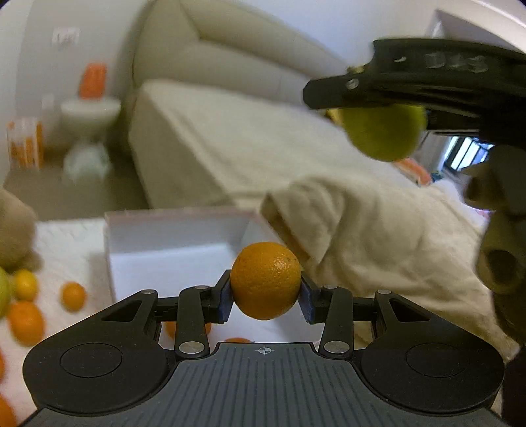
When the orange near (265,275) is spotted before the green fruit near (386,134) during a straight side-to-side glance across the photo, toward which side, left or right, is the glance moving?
right
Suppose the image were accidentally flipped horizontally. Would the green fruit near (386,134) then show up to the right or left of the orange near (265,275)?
left
